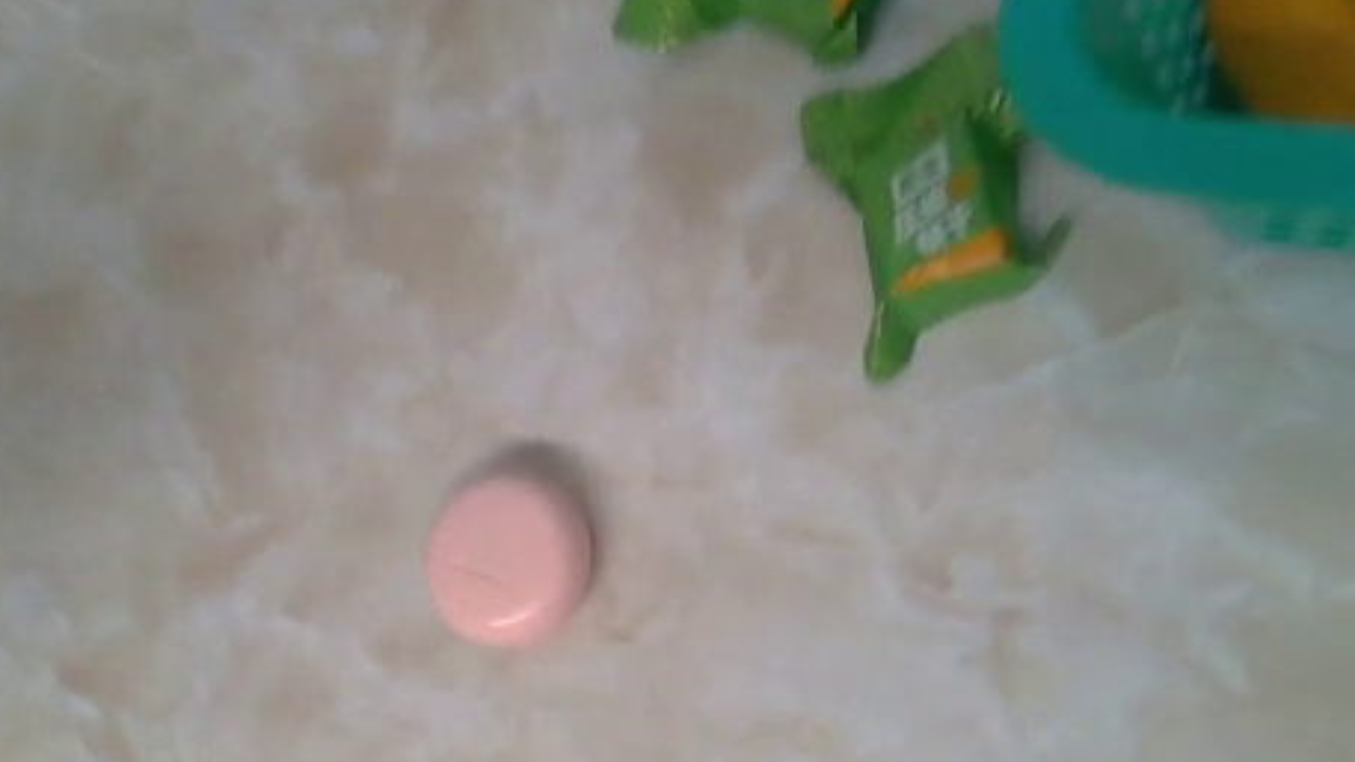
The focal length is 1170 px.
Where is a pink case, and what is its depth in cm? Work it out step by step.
Position in the image: (514, 555)
Endpoints: (472, 638), (543, 484)
Apparent span = √((543 − 472)² + (638 − 484)²) = 170 px
Actual span ≈ 4.7 cm
Depth = focal length × actual span / apparent span = 1170 × 4.7 / 170 = 32.3 cm
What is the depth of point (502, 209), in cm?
37.3
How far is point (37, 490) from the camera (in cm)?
42.6
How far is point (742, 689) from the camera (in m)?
0.31
